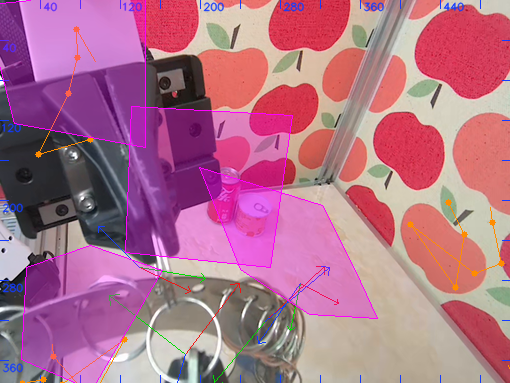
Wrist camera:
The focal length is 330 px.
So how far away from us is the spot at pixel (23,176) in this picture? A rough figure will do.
5 in.
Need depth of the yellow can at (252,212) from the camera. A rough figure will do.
29 in.
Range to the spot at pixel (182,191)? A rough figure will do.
6 in.
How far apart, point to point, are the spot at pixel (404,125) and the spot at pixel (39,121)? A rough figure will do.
32 in.
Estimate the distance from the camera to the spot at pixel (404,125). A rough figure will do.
32 in.
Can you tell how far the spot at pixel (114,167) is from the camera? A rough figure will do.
3 in.
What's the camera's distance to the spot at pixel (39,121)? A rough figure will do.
5 in.
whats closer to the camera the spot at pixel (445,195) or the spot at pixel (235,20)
The spot at pixel (235,20).
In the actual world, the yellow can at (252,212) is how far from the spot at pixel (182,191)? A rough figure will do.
23 in.
